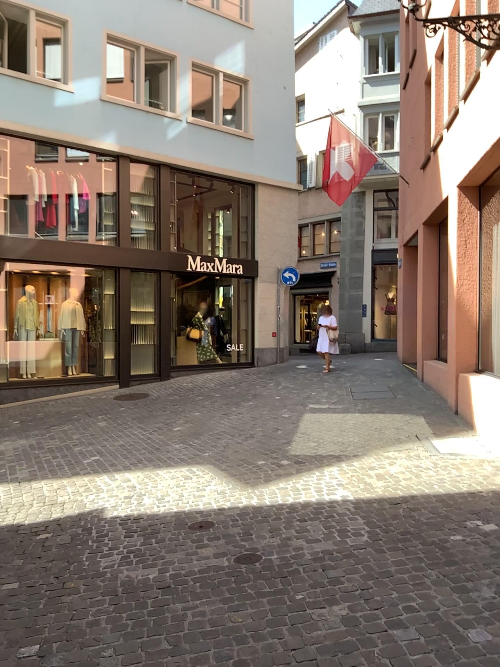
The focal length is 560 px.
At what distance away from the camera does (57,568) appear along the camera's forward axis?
3.60 metres

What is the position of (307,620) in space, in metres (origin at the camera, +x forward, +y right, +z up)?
(2.72, 0.28, -1.41)

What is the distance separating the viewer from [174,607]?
2.96 m

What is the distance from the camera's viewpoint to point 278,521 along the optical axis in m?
4.15

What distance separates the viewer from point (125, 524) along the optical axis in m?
4.35

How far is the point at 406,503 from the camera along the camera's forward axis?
432 cm

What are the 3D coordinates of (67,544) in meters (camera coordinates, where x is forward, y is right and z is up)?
(4.00, -1.32, -1.53)

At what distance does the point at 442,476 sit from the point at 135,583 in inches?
114

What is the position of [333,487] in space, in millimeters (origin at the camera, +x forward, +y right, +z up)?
(4863, 720, -1362)

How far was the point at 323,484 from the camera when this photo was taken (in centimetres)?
495

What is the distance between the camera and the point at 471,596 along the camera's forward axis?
2.86 m

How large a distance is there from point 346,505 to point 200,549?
1275 millimetres

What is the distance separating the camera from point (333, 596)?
9.66 feet

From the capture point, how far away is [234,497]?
190 inches
